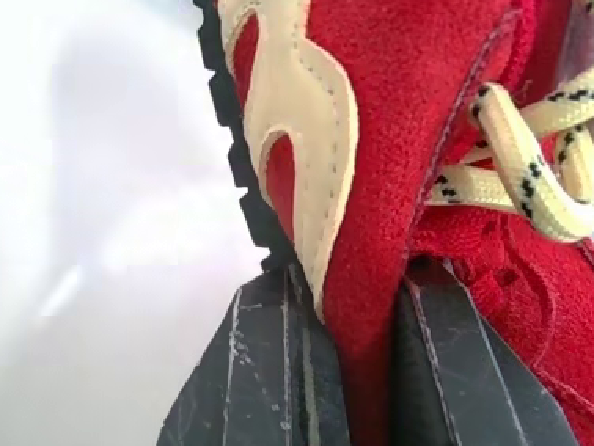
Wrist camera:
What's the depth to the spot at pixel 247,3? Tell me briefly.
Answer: Roughly 9.4 centimeters from the viewpoint.
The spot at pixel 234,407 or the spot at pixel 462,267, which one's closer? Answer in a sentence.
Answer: The spot at pixel 234,407 is in front.
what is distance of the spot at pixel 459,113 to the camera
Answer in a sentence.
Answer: Its depth is about 7.1 centimeters.
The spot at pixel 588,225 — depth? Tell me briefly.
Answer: About 7.6 centimeters from the camera.
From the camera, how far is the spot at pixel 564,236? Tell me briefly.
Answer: Roughly 7.6 centimeters.
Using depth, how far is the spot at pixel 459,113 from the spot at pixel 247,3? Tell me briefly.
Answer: About 4.0 centimeters apart.
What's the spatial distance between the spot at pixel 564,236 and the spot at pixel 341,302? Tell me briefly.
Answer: approx 2.9 centimeters
